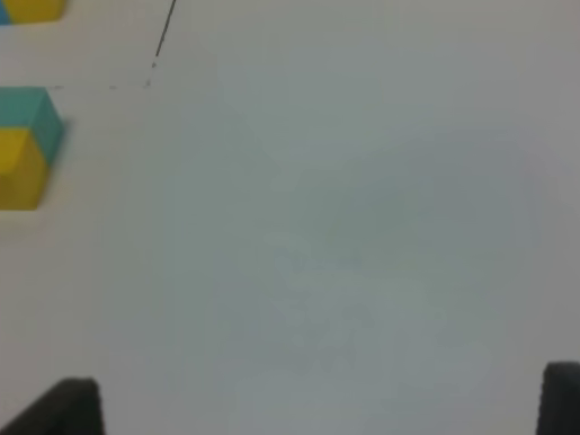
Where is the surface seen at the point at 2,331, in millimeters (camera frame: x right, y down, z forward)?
(-167, 66, 395)

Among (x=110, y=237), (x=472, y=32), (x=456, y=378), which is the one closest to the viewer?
(x=456, y=378)

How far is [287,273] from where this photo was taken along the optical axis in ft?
1.335

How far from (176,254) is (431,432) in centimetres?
18.4

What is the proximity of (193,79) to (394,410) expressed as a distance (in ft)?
0.975

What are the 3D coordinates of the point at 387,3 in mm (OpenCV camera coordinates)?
(80, -174, 563)

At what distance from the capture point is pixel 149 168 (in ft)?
1.536

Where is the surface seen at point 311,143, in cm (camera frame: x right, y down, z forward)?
(1.5, -5.1, 47.2)

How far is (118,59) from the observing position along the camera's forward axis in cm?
54.3

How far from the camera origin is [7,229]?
443 millimetres

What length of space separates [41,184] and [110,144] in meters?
0.055

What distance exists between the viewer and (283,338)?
380 millimetres

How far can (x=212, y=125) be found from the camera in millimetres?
490

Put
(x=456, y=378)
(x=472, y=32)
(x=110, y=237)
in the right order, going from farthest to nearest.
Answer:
(x=472, y=32) → (x=110, y=237) → (x=456, y=378)

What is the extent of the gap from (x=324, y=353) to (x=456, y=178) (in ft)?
0.498

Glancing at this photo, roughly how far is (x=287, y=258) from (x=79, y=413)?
0.309m

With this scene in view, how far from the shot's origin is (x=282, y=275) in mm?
406

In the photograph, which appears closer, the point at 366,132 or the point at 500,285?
the point at 500,285

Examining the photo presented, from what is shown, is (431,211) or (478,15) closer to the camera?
(431,211)

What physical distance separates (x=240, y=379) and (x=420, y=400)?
3.78 inches

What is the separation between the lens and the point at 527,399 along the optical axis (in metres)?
0.349

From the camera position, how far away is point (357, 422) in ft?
1.139
